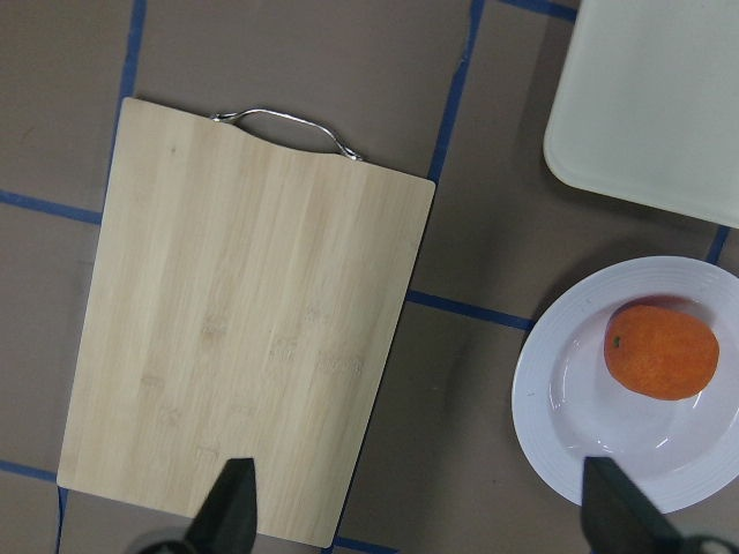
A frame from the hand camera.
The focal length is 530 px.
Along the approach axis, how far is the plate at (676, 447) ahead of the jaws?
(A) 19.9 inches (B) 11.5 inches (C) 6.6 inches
B
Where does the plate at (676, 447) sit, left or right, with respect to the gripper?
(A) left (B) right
B
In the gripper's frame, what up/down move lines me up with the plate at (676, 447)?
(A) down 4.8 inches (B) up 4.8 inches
A
